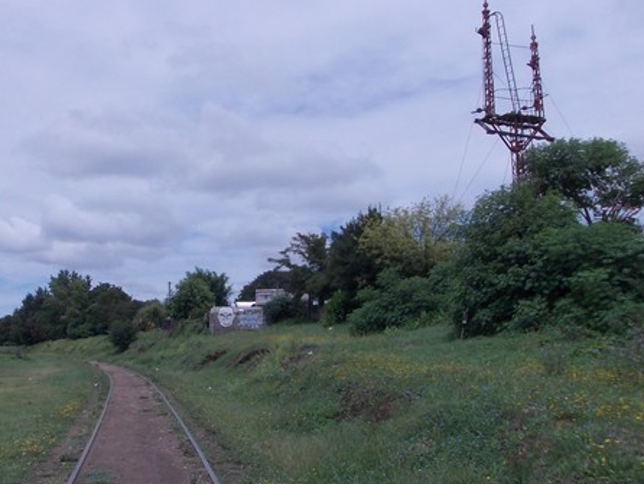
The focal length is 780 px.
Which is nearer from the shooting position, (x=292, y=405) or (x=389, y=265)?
(x=292, y=405)

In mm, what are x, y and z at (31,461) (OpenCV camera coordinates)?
(-4823, 3645, 12492)

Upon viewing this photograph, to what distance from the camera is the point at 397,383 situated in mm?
14489

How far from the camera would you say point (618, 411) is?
9323 millimetres

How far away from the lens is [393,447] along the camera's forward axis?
10981 mm

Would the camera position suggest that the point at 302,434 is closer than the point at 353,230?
Yes

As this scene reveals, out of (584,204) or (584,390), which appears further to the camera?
(584,204)

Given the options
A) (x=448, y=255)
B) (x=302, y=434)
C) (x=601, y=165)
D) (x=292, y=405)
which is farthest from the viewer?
(x=448, y=255)

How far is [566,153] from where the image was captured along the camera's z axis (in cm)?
3651

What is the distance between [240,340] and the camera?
1544 inches

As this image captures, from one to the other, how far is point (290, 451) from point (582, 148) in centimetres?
2787

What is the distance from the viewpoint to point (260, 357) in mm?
30920

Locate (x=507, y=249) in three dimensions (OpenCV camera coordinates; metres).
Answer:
(5.23, 0.22, 22.49)

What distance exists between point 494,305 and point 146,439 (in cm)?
1118

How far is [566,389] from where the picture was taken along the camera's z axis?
11.1 m

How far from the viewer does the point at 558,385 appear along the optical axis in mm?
11591

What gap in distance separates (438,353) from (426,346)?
2.85m

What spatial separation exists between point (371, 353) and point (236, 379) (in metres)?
10.4

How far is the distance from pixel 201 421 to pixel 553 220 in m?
11.8

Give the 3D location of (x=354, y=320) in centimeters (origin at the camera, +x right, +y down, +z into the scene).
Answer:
(145, 354, 3525)

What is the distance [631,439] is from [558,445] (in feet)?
2.52

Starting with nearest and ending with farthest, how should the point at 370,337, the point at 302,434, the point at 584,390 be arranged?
the point at 584,390
the point at 302,434
the point at 370,337

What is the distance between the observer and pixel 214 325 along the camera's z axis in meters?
60.0
